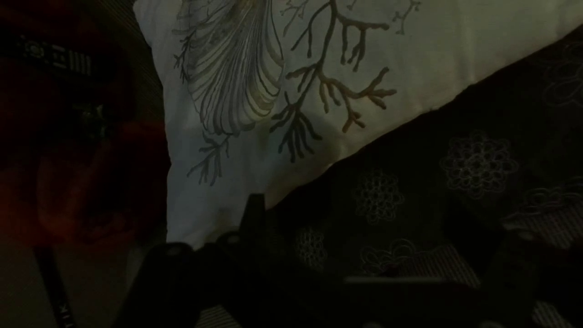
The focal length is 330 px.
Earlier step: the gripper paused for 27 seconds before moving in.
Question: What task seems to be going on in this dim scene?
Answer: Handling a pillow

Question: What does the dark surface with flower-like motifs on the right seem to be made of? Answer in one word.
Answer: Fabric

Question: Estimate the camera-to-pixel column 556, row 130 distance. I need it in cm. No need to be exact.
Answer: 24 cm.

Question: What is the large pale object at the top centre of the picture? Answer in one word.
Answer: Pillow

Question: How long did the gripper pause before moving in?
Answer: The gripper paused for 27 seconds.

